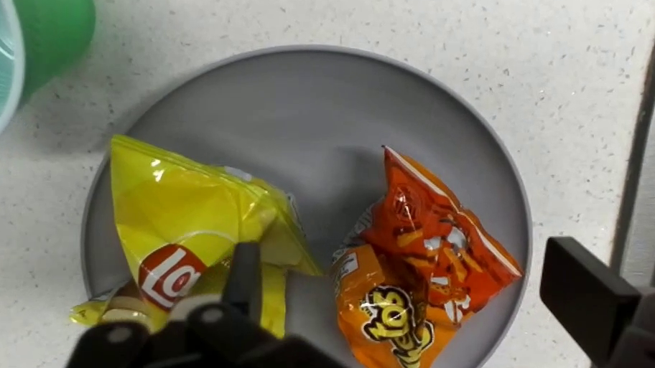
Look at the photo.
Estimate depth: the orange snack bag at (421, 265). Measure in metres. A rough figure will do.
0.26
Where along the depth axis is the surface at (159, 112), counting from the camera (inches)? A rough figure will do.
11
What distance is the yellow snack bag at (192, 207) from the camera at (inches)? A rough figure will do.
9
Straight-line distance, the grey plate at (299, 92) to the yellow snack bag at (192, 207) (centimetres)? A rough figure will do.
9
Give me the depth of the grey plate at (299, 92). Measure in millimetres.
285
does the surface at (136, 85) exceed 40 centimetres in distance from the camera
No
